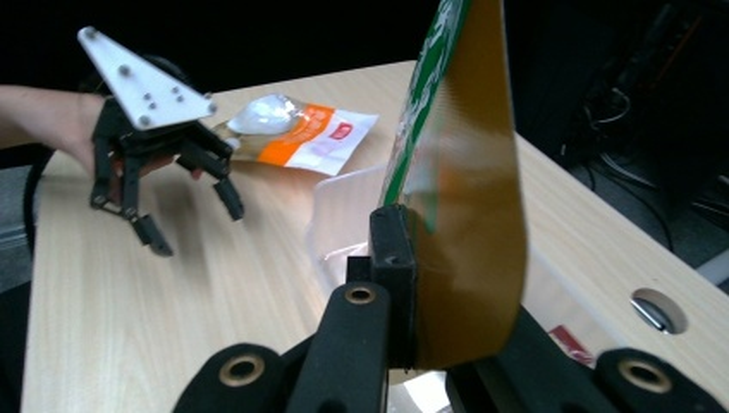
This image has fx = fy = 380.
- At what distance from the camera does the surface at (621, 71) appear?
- 1.493 metres
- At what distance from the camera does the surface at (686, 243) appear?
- 1.383 metres
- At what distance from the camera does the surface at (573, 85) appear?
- 1.291 metres
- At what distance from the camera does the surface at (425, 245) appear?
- 0.080 metres
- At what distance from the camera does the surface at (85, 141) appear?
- 0.306 metres
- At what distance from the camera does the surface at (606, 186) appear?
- 1.578 metres
